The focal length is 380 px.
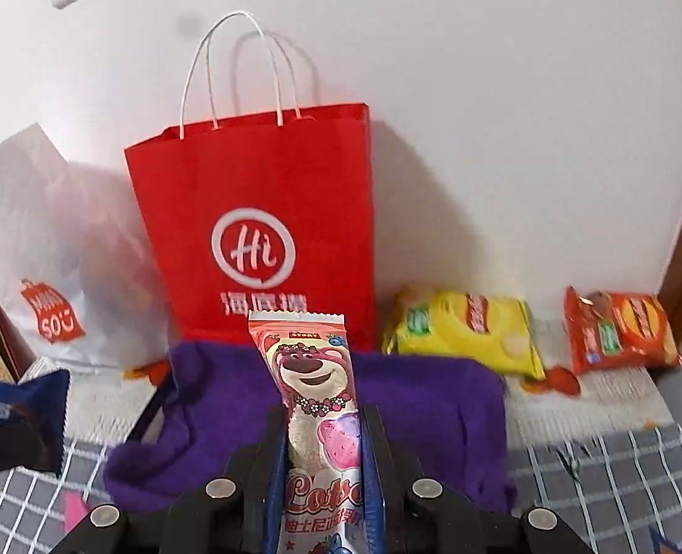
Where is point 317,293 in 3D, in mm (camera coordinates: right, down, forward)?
(-23, 15, 368)

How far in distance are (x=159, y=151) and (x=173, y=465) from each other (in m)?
0.292

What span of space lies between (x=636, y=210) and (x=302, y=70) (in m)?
0.445

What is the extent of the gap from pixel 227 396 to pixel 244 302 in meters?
0.104

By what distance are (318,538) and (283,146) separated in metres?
0.277

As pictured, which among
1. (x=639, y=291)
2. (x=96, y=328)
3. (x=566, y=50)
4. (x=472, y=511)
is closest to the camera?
(x=472, y=511)

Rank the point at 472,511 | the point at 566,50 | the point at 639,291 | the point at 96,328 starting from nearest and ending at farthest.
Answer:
the point at 472,511
the point at 566,50
the point at 96,328
the point at 639,291

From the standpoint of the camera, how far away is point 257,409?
1.202ft

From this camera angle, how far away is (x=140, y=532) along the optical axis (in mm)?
59

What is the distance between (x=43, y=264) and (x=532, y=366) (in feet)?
1.807

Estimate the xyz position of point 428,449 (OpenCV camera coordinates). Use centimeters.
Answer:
(8.1, 15.4, 31.3)

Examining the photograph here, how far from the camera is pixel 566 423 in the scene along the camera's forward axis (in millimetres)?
327

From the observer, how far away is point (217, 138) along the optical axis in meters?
0.296

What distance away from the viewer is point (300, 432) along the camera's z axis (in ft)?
0.337

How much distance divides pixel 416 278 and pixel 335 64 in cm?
27.2

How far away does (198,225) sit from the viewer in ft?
1.130

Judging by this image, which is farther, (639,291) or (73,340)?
(639,291)

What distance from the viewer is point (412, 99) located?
14.28 inches

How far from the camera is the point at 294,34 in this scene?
331 millimetres

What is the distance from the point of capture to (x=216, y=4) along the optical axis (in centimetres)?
30.9

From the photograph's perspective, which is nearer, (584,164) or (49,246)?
(49,246)

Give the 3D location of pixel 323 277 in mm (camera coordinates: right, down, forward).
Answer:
(-16, 1, 359)

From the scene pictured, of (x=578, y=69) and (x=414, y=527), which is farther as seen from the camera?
(x=578, y=69)
